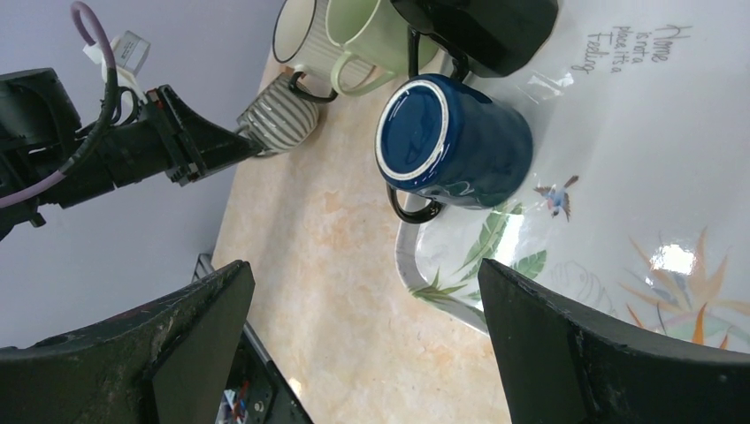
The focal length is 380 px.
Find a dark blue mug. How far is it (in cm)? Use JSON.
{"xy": [454, 147], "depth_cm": 23.8}
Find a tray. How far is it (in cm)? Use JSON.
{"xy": [629, 93], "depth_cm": 24.1}
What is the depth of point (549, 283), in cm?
26.5
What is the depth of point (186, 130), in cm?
39.7
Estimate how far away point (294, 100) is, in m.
0.47
